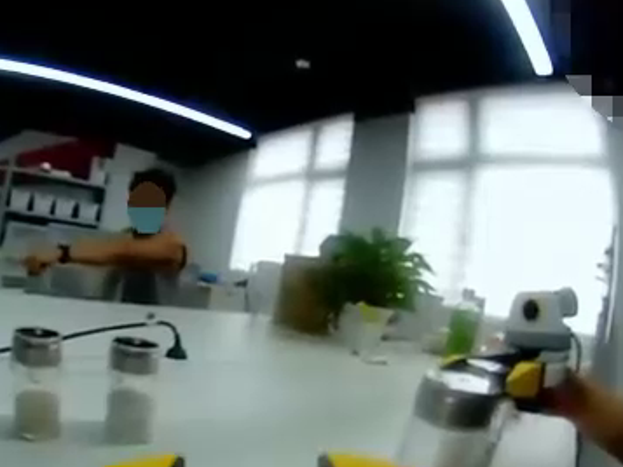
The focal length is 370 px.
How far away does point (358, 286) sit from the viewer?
1.132 m

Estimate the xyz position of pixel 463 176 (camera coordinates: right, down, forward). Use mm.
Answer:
(1212, -482, 2720)

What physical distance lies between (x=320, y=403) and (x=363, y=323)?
20.59 inches

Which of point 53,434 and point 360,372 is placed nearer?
point 53,434

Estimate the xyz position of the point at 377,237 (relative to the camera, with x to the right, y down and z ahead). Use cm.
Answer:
(22.2, 1.0, 121.4)

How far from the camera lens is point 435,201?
9.349ft

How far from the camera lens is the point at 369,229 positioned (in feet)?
10.494

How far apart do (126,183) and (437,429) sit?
17.777ft

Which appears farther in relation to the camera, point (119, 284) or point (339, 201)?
point (339, 201)

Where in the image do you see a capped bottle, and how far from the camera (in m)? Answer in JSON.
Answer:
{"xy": [454, 427], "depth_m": 0.198}

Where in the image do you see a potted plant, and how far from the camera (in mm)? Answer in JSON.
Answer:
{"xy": [370, 276], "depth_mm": 1123}

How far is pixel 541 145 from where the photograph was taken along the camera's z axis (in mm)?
2298

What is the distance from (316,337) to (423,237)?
1912mm

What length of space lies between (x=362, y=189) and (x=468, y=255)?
1.195m

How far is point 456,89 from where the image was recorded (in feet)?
9.378

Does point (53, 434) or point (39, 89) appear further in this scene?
point (39, 89)

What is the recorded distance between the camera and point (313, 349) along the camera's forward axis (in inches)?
37.05

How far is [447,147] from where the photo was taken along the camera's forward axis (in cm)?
286.1

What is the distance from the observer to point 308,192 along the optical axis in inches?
153.48
